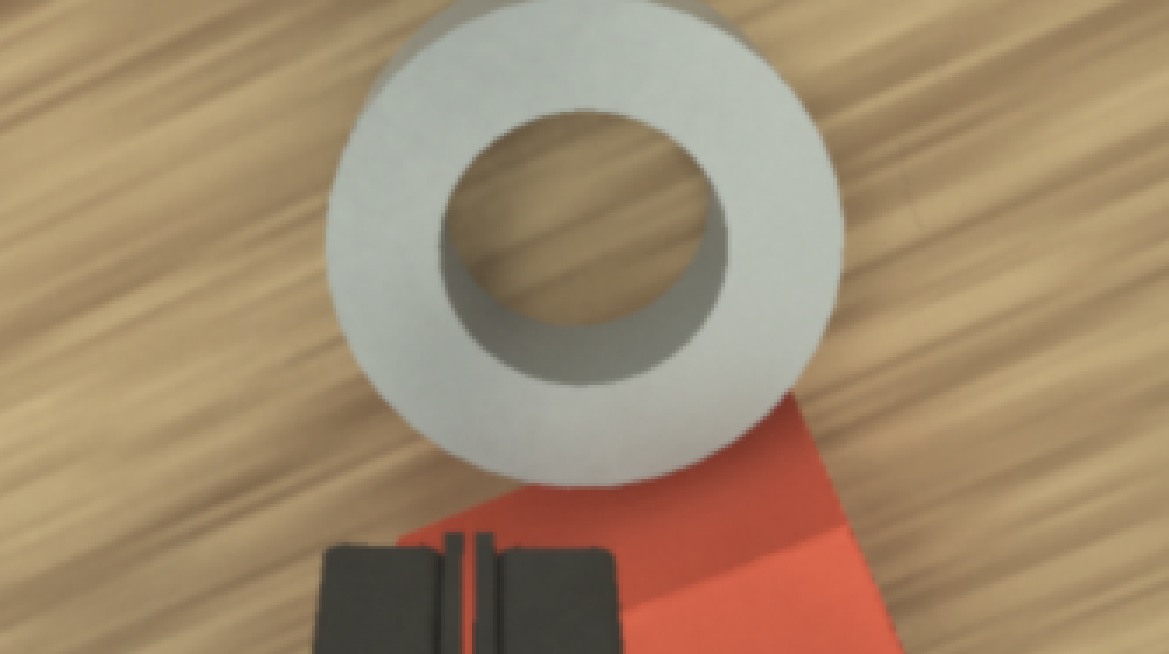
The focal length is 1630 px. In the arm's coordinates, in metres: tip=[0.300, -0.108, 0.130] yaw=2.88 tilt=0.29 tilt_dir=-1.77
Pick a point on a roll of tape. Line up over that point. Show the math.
Roll of tape: pixel (649, 358)
Where the gripper would land: (488, 191)
Offset right in the picture: about 0.019 m
Offset up in the picture: about -0.016 m
Picture right, in the arm's axes = (cos(yaw), sin(yaw)) = (cos(2.88), sin(2.88)) = (-0.966, 0.259)
Picture up, in the arm's axes = (-sin(yaw), cos(yaw)) = (-0.259, -0.966)
Move = offset right * picture right + offset up * picture up = 0.019 * (-0.966, 0.259) + (-0.016) * (-0.259, -0.966) = (-0.014, 0.020) m
Goal = tip + move = (0.300, -0.108) + (-0.014, 0.020) = (0.286, -0.088) m
Distance to move = sqrt((-0.014)^2 + 0.020^2) = 0.024 m
Lined up already (within 0.02 m)? 0.024 >= 0.02, so no
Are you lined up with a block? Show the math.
Block: pixel (740, 634)
Where the gripper would land: (488, 191)
Offset right in the picture: about 0.027 m
Offset up in the picture: about -0.037 m
Picture right, in the arm's axes = (cos(yaw), sin(yaw)) = (cos(2.88), sin(2.88)) = (-0.966, 0.259)
Picture up, in the arm's axes = (-sin(yaw), cos(yaw)) = (-0.259, -0.966)
Move = offset right * picture right + offset up * picture up = 0.027 * (-0.966, 0.259) + (-0.037) * (-0.259, -0.966) = (-0.016, 0.043) m
Goal = tip + move = (0.300, -0.108) + (-0.016, 0.043) = (0.284, -0.065) m
Distance to move = sqrt((-0.016)^2 + 0.043^2) = 0.046 m
Lined up (within 0.02 m)? 0.046 >= 0.02, so no
